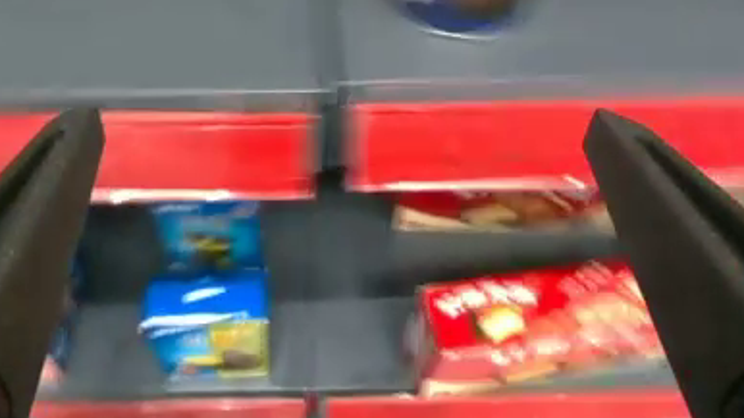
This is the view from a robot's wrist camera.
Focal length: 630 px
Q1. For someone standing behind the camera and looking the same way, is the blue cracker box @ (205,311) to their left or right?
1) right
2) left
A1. 2) left

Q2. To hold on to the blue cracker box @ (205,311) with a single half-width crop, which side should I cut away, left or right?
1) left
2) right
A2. 2) right

